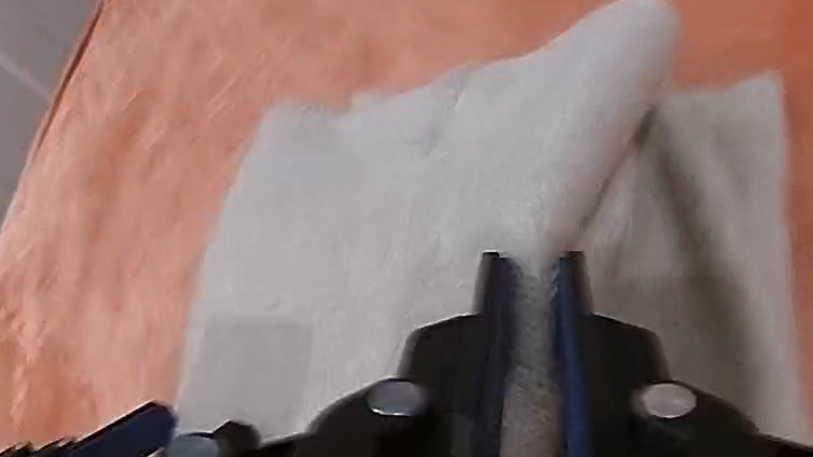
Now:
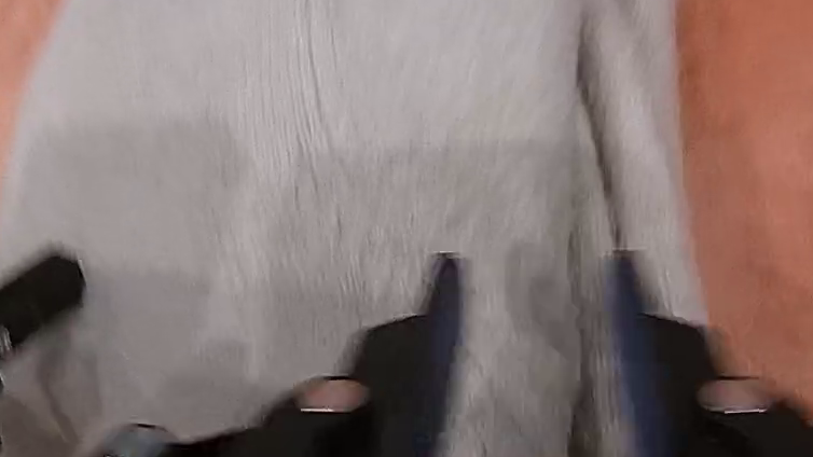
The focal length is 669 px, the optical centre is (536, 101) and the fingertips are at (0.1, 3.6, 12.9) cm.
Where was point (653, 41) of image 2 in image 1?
[768, 226]
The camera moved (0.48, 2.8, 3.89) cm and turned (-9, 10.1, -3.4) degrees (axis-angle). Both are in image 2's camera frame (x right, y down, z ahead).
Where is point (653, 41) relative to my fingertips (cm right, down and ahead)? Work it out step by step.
In image 1: (768, 226)
Lens distortion: too large to triangulate
Depth ≈ 19.3 cm
Right of the camera = (x - centre x) × depth / focal length = (653 - 536) × 19.3 / 669 = 3.4 cm
Down from the camera = (y - centre y) × depth / focal length = (41 - 101) × 19.3 / 669 = -1.7 cm
Offset = (right, down, depth) - fingertips = (3.4, -1.7, 19.3) - (0.1, 3.6, 12.9) = (3.3, -5.3, 6.4) cm
Between the fingers? no
